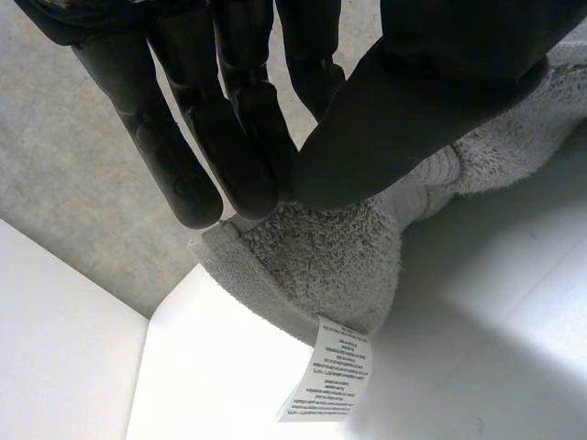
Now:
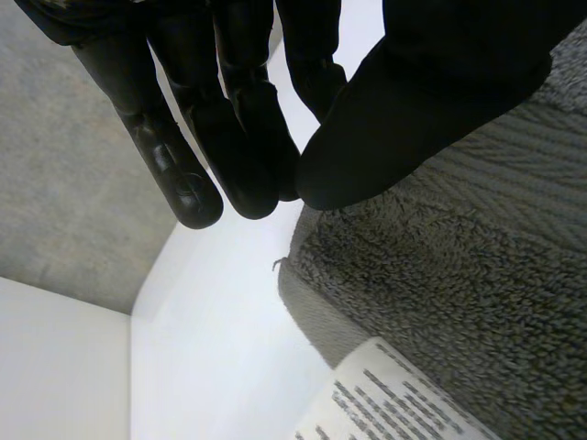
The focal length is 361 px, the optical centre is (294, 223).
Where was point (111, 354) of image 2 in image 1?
[128, 346]
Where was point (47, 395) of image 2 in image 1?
[76, 363]
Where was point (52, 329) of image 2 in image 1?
[89, 313]
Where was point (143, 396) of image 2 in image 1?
[148, 385]
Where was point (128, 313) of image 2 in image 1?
[148, 318]
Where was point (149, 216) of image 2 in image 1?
[188, 241]
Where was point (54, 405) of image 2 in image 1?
[80, 373]
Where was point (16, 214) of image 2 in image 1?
[90, 214]
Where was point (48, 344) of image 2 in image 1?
[84, 324]
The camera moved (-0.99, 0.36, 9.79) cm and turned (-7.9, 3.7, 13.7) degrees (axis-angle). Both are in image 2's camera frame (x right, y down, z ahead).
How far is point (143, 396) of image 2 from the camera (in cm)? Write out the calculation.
In image 1: (148, 385)
Lens distortion: small
With the camera's turn undone = (148, 385) rotated by (7.9, -3.7, -13.7) degrees = (165, 363)
Shift in y = 363 − 396 = -33 px
Pixels from centre = 363 − 223 = 140 px
Depth = (focal length × move down − pixels from centre × move ahead) / shift = (361 × 0.36 − 140 × 9.79) / (-33) = (129.96 − 1370.6) / (-33) = -1240.64 / (-33) = 37.6 cm
